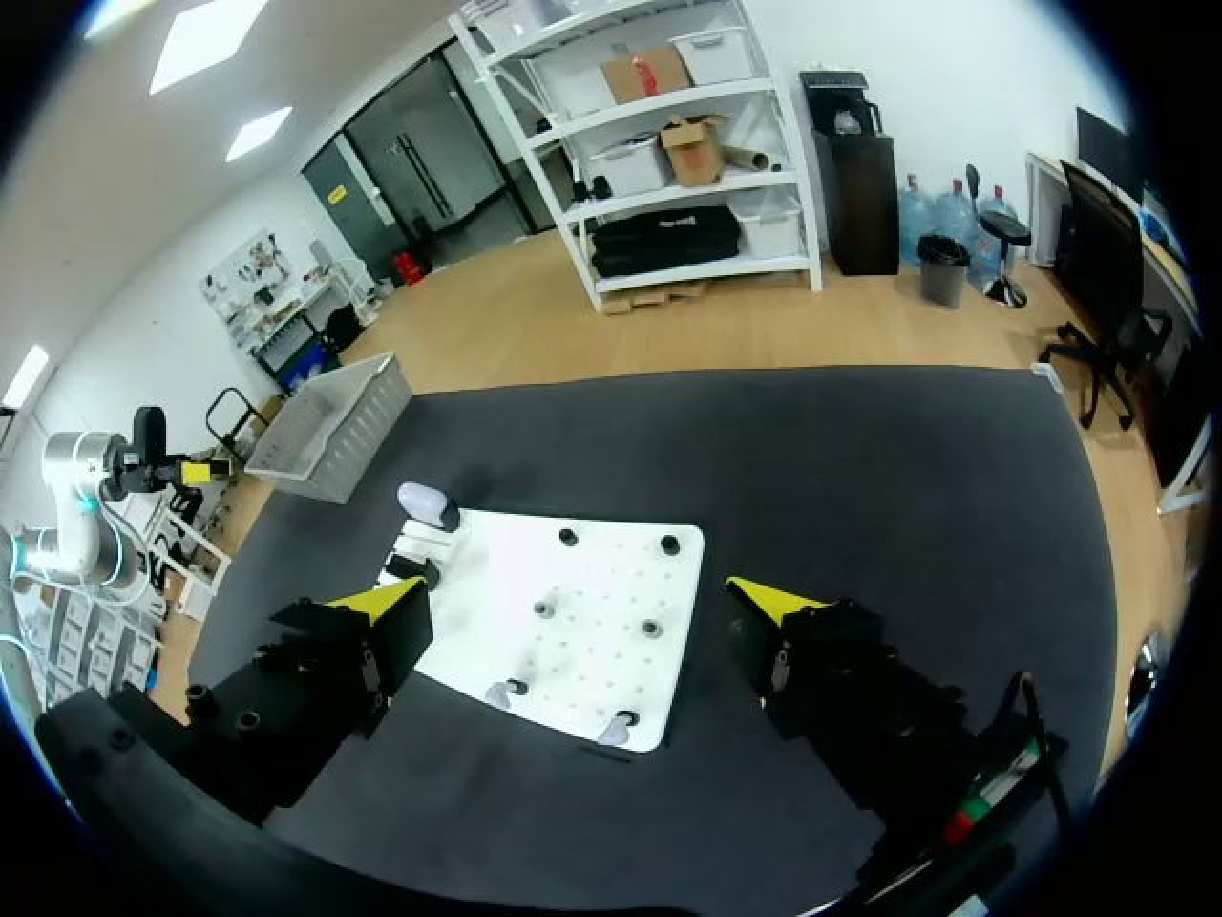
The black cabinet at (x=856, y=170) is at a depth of 1.137 m.
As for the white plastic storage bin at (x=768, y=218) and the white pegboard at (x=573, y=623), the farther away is the white plastic storage bin.
